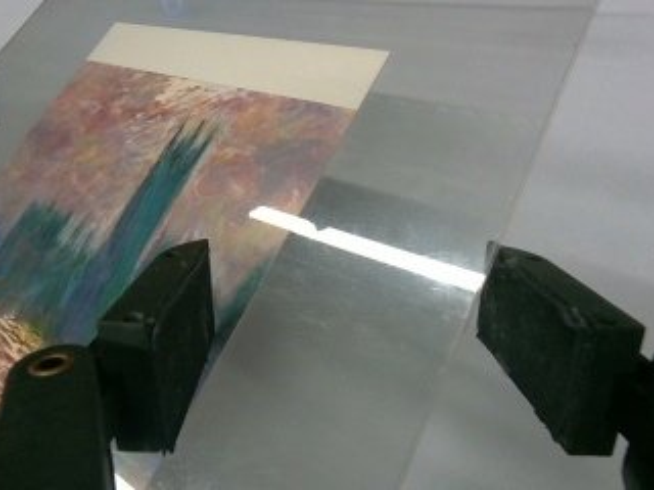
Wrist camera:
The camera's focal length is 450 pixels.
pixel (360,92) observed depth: 19.9 centimeters
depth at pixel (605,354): 6.7 centimeters
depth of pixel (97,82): 27.0 centimeters
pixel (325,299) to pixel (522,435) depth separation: 3.5 centimeters
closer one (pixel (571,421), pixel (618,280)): Pixel (571,421)
